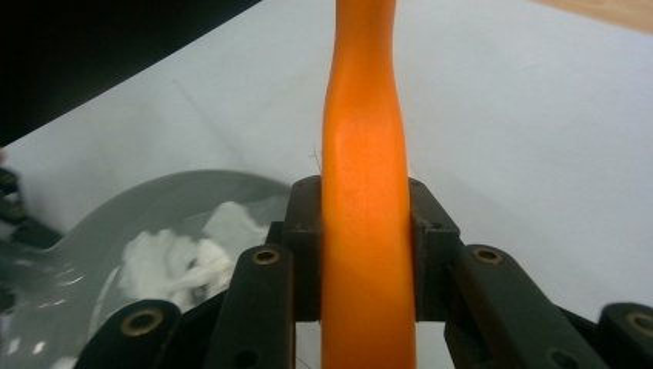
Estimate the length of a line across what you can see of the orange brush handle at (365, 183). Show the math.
Real span ≈ 2.3 cm
Endpoints: (322, 185), (406, 183)
Span in the image = √((406 − 322)² + (185 − 183)²) = 84 px
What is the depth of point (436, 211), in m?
0.09
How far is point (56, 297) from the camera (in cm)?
22.1
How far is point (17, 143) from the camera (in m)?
0.33
